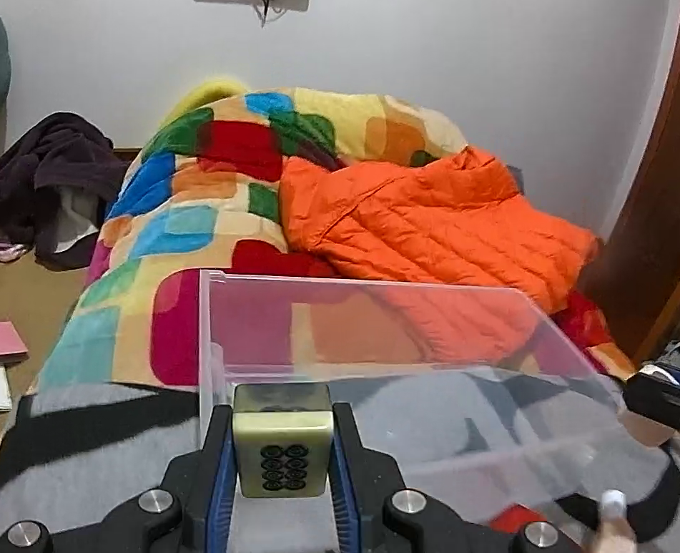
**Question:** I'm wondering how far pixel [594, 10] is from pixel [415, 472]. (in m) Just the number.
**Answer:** 2.27

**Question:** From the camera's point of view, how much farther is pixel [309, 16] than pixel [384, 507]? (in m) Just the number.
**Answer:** 1.37

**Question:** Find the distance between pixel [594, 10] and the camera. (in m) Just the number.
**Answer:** 1.54

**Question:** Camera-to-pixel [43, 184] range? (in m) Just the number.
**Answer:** 0.69

